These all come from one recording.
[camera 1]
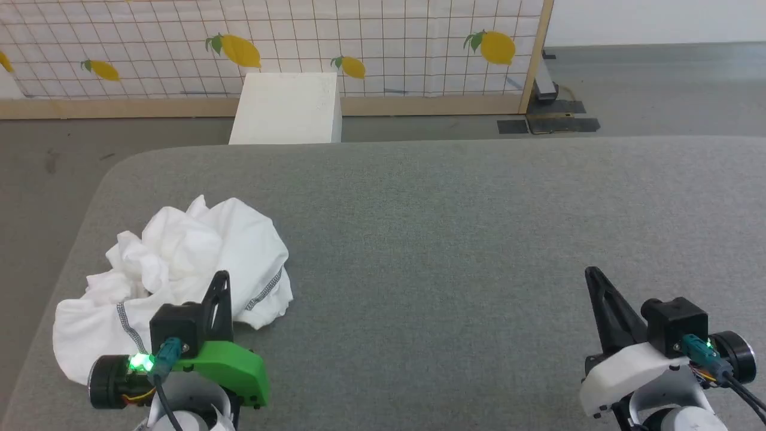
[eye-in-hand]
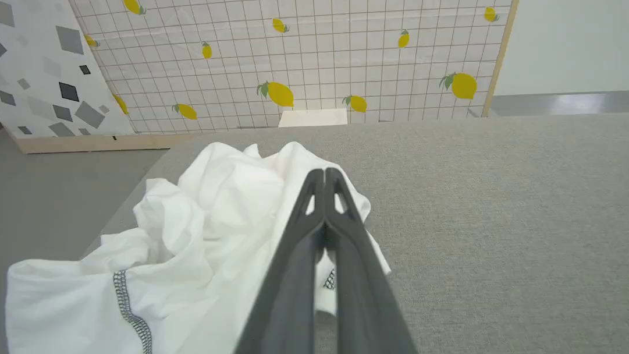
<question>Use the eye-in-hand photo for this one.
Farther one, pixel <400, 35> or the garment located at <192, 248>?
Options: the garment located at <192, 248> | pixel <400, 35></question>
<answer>pixel <400, 35></answer>
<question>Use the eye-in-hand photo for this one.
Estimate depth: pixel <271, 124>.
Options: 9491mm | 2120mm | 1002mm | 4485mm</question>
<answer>1002mm</answer>
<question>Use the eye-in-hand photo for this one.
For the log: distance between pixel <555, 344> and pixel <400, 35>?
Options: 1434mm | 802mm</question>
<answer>802mm</answer>
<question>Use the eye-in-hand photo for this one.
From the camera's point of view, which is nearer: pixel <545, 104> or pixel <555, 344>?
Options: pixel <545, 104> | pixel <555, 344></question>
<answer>pixel <555, 344></answer>
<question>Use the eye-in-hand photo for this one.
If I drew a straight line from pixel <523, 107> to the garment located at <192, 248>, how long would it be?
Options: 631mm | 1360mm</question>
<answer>1360mm</answer>
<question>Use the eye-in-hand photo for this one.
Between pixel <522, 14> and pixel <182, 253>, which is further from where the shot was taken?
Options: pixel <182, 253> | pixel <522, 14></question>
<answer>pixel <522, 14></answer>
